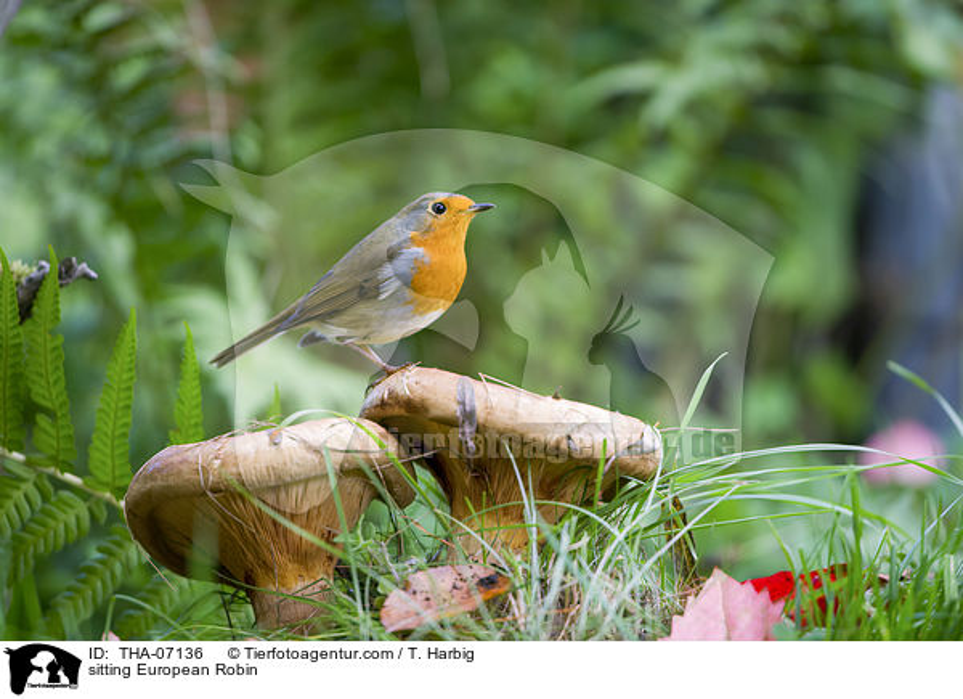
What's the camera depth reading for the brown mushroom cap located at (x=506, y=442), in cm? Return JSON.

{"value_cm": 54}

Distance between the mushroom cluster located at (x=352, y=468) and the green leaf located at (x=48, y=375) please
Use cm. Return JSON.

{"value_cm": 17}

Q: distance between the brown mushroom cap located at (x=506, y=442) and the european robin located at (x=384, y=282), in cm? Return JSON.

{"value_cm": 9}

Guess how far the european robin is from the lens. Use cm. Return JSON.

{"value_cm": 56}

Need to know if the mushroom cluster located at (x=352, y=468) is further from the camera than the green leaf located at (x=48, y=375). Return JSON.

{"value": false}

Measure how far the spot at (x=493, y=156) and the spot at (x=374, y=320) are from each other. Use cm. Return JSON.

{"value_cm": 15}

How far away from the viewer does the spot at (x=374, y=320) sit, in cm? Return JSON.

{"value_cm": 56}

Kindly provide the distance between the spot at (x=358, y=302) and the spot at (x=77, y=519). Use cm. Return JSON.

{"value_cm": 20}

